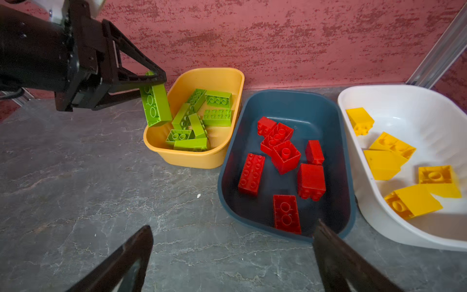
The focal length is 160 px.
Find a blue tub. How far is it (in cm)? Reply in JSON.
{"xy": [305, 111], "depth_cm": 33.1}
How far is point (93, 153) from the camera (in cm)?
37.2
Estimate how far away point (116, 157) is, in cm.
35.7
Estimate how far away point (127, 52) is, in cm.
19.0
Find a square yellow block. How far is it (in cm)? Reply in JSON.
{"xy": [411, 201], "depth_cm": 20.8}
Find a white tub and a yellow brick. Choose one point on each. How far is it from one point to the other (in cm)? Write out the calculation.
White tub: at (411, 113), depth: about 30.6 cm
Yellow brick: at (362, 122), depth: about 29.4 cm
Difference in the image plane: about 10.2 cm
Depth difference = 30.6 - 29.4 = 1.2 cm
Total distance = sqrt(difference in the image plane^2 + depth difference^2) = sqrt(10.2^2 + 1.2^2) = 10.3 cm
